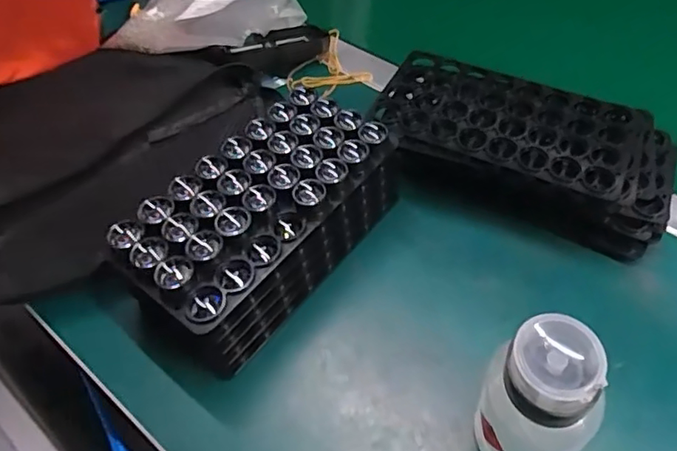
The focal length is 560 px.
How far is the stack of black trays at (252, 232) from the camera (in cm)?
40.9
